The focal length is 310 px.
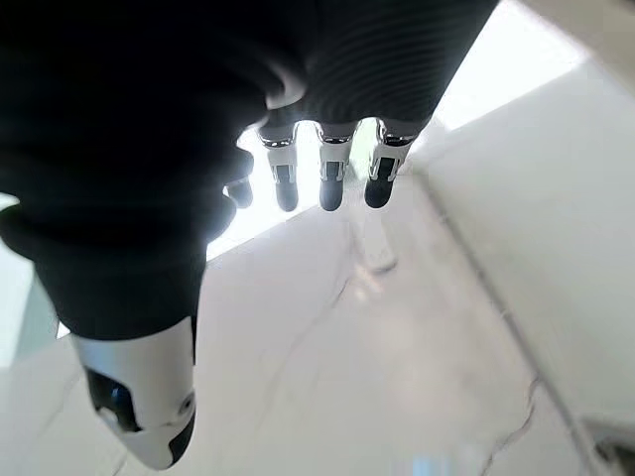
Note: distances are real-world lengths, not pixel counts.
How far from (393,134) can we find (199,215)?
9.3 cm

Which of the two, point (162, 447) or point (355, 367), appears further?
point (355, 367)

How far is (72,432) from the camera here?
0.77 metres

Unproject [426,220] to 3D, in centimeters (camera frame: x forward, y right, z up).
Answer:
(75.3, 30.0, 8.0)

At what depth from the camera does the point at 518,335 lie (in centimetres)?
60.2

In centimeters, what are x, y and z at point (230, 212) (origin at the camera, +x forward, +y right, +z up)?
(7.2, -1.6, 0.9)

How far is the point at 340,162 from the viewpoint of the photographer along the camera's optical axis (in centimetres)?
16.1

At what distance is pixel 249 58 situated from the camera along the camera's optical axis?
0.05m

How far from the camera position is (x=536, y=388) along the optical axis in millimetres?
565

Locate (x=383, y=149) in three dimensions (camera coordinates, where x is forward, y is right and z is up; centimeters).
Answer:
(15.2, 4.0, 5.1)

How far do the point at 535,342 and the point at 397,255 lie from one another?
31.3 cm

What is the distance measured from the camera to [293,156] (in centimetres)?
15.7

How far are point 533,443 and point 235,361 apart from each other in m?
0.67

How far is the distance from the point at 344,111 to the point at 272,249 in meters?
0.85

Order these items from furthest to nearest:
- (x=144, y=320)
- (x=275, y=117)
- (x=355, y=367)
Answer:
(x=355, y=367), (x=275, y=117), (x=144, y=320)

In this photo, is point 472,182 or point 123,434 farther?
point 472,182

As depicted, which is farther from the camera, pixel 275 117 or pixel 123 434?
pixel 275 117

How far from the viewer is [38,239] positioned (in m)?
0.05

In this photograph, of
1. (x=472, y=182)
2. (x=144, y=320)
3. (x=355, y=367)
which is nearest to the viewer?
(x=144, y=320)

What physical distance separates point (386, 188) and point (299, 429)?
0.71 m

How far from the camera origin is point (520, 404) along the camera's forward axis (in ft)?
1.87

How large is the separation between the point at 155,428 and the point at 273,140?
0.12m

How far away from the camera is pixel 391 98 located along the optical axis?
81mm
